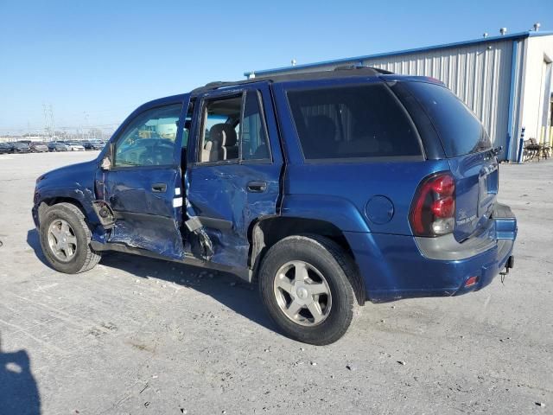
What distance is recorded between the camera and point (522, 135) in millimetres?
17578

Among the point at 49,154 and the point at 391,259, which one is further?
the point at 49,154

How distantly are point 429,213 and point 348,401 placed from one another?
4.14 ft

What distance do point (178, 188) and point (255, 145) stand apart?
0.88 m

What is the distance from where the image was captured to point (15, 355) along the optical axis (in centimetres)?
321

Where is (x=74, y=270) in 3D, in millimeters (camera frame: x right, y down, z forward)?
(-2326, 722, 4922)

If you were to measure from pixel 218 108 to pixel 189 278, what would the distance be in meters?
1.95

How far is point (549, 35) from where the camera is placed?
18562mm

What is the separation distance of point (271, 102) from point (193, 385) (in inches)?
84.4

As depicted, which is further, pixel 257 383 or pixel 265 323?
pixel 265 323

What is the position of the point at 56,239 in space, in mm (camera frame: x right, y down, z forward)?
(-2572, 379, 4992)

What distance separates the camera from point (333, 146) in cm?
308

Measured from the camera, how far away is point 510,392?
8.66ft

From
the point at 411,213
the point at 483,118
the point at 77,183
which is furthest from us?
the point at 483,118

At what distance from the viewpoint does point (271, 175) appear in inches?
128

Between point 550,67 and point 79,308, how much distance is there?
2609cm

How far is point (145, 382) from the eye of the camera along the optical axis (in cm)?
286

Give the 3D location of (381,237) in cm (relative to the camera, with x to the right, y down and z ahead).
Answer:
(69, 20, 282)

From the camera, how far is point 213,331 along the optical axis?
11.6ft

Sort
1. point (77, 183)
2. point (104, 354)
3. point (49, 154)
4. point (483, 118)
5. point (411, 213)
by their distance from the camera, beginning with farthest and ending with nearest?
1. point (49, 154)
2. point (483, 118)
3. point (77, 183)
4. point (104, 354)
5. point (411, 213)

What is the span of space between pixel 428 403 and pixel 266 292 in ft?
4.50

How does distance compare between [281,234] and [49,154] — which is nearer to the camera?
[281,234]

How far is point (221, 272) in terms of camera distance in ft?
16.2
